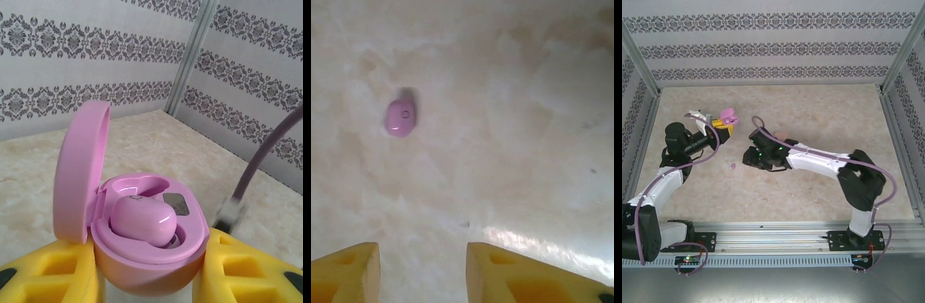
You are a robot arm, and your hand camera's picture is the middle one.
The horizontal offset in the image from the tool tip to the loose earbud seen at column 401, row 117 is 0.4in left.
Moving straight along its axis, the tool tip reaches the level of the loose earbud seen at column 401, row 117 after 4.0in.
